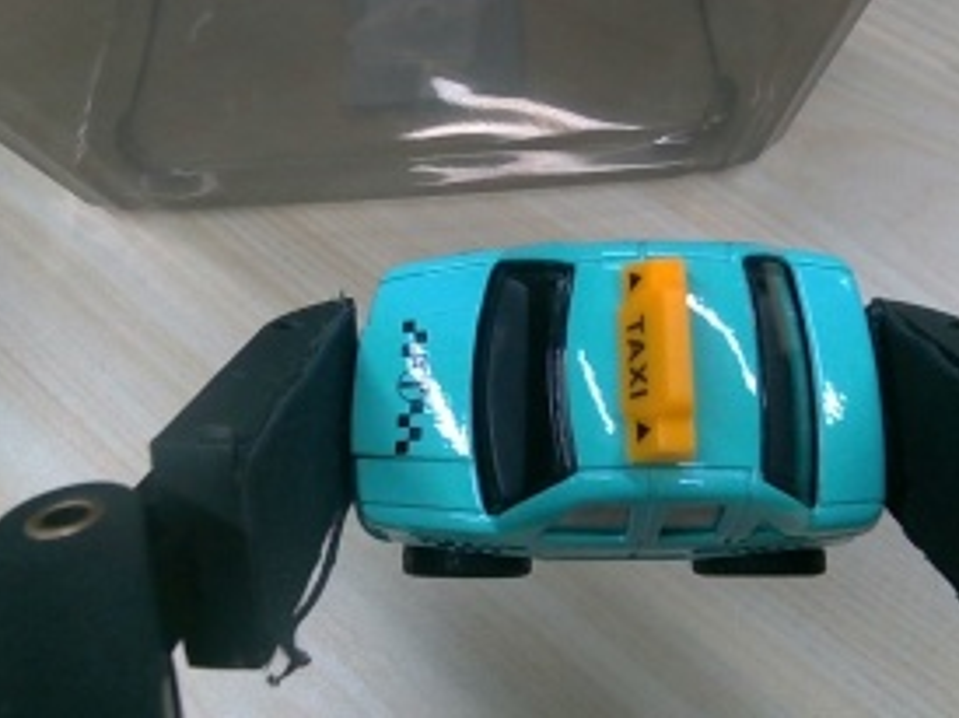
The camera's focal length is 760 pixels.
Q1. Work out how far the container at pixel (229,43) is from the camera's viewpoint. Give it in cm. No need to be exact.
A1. The container at pixel (229,43) sits about 22 centimetres away.

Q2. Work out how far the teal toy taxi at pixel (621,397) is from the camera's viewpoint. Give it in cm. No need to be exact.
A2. The teal toy taxi at pixel (621,397) sits about 8 centimetres away.

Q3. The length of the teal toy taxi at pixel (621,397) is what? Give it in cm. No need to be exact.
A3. Roughly 6 centimetres.

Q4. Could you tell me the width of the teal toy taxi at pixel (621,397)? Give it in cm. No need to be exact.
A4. I'd estimate 4 centimetres.

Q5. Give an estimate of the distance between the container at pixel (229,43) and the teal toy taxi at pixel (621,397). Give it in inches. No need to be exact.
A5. It's about 8 inches.

